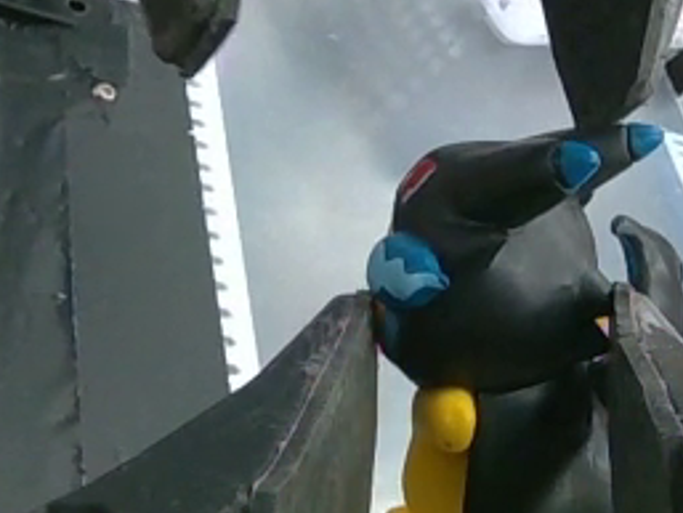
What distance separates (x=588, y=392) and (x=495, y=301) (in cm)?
1.9

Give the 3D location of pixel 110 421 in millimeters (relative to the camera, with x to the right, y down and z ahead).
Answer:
(-69, 50, 334)

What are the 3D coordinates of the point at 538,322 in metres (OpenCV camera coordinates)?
(0.026, 0.009, 0.133)

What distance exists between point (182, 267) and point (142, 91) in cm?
8.0

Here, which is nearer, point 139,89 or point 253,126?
point 139,89

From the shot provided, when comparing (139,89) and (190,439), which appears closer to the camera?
(190,439)

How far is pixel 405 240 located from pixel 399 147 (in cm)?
36.9

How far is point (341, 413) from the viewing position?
11.0cm

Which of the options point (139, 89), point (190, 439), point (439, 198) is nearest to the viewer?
point (190, 439)

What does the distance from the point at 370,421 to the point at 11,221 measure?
9.86 inches

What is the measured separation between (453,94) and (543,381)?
0.43 meters

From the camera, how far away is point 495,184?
13.2 cm

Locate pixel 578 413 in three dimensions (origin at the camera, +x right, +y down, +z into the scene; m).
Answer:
(0.031, 0.021, 0.136)

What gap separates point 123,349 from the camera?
0.35 m

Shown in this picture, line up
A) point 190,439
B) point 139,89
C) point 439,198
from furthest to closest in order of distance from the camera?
1. point 139,89
2. point 439,198
3. point 190,439

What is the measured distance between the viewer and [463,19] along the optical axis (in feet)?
1.97

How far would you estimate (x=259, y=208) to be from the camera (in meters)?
0.42

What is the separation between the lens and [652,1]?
14.2cm

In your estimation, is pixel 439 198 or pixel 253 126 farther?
pixel 253 126

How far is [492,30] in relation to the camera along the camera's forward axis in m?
0.61

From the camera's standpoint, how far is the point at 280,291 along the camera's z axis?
0.41 meters

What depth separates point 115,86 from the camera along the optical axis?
1.348 feet
